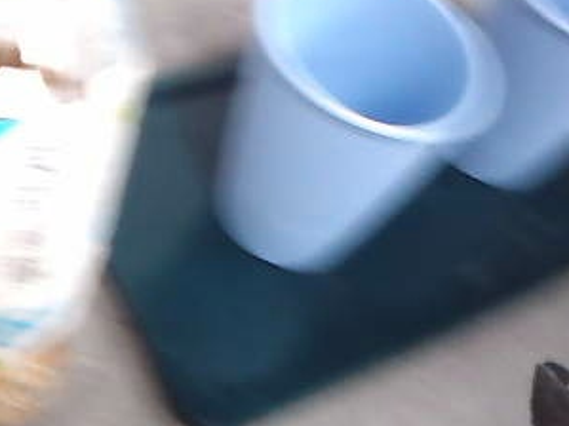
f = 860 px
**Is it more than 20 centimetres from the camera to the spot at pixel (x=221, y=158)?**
yes

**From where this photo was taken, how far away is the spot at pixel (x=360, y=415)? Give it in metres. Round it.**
0.35 metres

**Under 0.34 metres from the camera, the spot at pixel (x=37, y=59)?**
yes

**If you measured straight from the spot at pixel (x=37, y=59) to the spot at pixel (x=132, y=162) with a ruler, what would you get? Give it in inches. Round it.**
8 inches

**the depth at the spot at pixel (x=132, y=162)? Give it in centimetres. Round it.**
37 centimetres

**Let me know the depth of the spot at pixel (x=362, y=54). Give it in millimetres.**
349 millimetres

